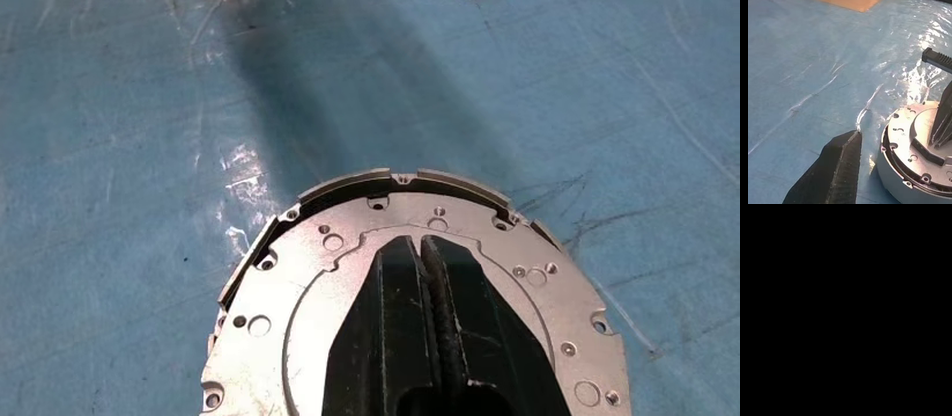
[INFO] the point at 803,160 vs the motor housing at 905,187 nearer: the motor housing at 905,187
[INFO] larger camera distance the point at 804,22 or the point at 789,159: the point at 804,22
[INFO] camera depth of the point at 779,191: 18.6 centimetres
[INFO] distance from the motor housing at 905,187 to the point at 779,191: 9.2 centimetres
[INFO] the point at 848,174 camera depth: 8.2 centimetres
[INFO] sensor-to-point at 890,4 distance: 68.3 centimetres
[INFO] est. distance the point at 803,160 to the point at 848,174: 13.7 centimetres
